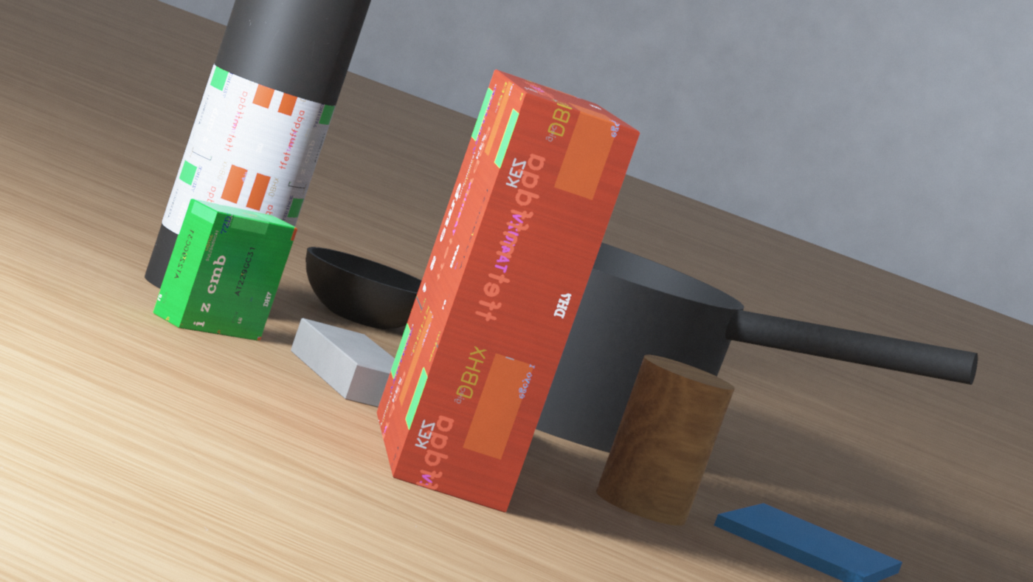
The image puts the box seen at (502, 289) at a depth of 1.3 meters.
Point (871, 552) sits 1.6 meters from the camera.
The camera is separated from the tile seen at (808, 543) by 1.5 meters.
